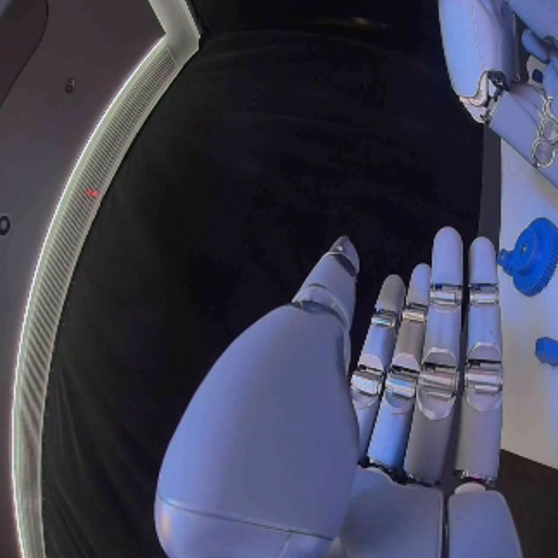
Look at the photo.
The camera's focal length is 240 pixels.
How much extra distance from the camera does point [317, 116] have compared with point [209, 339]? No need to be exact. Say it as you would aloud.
Eleven centimetres
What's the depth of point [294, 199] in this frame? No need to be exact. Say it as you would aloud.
Sixty-nine centimetres
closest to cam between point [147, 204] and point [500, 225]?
Point [500, 225]
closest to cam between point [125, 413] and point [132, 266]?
Point [125, 413]
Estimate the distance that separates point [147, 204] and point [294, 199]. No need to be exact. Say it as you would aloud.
Sixty centimetres
